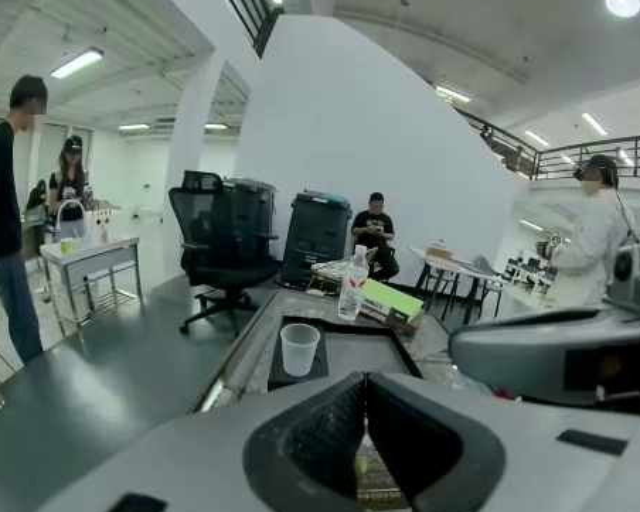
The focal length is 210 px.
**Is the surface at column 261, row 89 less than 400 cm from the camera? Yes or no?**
yes

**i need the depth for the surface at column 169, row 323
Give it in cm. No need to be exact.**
It's roughly 157 cm from the lens.

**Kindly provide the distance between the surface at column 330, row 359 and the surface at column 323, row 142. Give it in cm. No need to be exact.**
Estimated: 305 cm.

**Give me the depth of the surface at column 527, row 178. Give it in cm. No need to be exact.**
Roughly 420 cm.

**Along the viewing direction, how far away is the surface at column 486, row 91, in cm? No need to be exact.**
The camera is 507 cm from the surface at column 486, row 91.

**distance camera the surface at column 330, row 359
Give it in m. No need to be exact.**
Close to 0.48 m.

